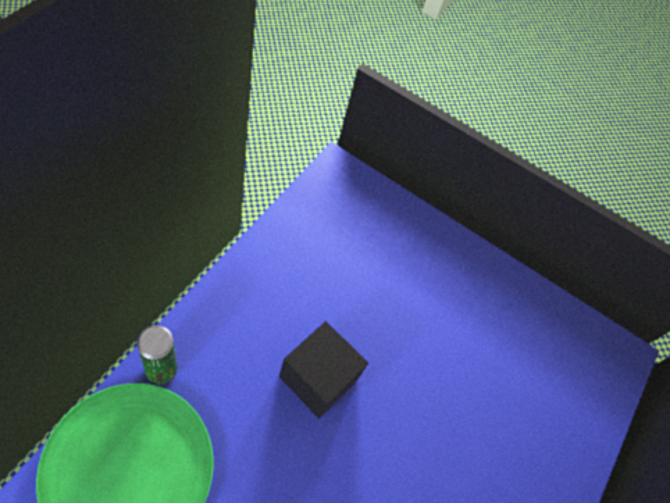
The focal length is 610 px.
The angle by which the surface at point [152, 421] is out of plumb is 90 degrees.
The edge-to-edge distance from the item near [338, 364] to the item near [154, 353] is 17.0 cm.
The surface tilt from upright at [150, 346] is 89 degrees.
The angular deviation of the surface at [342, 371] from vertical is 90 degrees.
